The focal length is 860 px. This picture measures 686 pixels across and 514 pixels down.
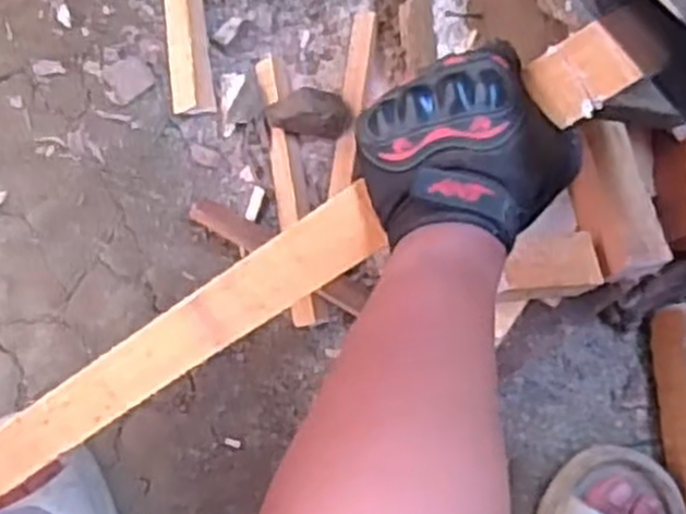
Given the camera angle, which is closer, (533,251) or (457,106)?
(457,106)

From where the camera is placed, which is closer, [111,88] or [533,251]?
[533,251]

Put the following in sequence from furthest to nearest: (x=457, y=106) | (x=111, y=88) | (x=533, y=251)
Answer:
(x=111, y=88), (x=533, y=251), (x=457, y=106)

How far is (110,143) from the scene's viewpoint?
699 millimetres

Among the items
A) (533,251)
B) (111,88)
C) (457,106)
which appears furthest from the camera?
(111,88)

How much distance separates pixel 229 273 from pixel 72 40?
1.002 feet

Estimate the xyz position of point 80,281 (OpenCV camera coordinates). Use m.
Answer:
(-0.215, 0.020, 0.689)

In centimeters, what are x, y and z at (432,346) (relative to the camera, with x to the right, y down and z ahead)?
(3.8, 3.9, 37.8)

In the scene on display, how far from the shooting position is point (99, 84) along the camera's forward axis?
0.70 metres

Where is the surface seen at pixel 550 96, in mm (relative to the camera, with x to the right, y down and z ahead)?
(119, -93, 518)

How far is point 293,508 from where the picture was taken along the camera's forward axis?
0.31 meters

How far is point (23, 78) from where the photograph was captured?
0.70 m

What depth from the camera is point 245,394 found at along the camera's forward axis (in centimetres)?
70.3

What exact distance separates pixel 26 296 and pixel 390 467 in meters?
0.45

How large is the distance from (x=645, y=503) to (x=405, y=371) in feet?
1.36

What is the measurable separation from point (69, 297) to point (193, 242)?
11.1 cm

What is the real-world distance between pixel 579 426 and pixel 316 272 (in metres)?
0.33

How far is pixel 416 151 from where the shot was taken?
1.571 feet

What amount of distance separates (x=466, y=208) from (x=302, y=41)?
0.34 meters

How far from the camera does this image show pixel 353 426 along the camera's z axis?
13.15 inches

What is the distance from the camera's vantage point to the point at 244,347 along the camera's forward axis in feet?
2.30

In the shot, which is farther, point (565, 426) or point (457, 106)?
point (565, 426)

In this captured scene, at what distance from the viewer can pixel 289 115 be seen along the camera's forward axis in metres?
0.70
